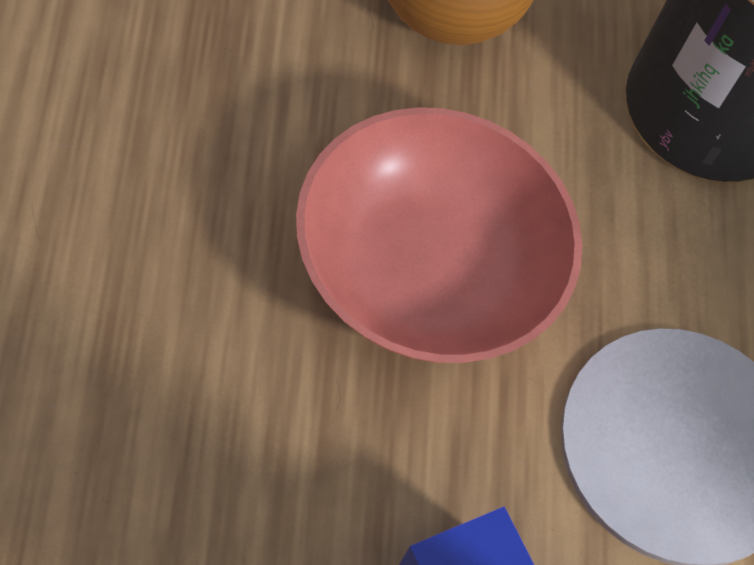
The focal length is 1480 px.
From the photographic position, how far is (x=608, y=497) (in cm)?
53.2

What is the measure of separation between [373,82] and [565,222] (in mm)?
104

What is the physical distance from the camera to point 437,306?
0.556 metres

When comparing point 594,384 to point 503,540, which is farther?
point 594,384

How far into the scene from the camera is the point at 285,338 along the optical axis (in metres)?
0.545

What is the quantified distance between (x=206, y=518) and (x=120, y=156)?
14.8 centimetres

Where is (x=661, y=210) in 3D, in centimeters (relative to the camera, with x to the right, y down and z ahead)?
(11.5, -2.9, 59.7)

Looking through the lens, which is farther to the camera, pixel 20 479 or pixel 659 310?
pixel 659 310

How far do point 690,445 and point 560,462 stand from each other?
0.163 ft

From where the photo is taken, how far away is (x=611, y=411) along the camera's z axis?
1.797 ft

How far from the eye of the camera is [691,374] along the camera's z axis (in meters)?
0.560

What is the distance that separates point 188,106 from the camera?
58.4cm

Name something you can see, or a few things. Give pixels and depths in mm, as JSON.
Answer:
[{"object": "bowl", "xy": [439, 235], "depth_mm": 571}]

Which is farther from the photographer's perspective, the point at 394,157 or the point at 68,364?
the point at 394,157

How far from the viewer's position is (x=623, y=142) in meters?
0.609

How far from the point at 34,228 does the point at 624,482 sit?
0.236 metres

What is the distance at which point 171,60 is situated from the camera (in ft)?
1.946

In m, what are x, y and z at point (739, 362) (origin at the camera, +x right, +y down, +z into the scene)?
(0.138, 0.030, 0.566)
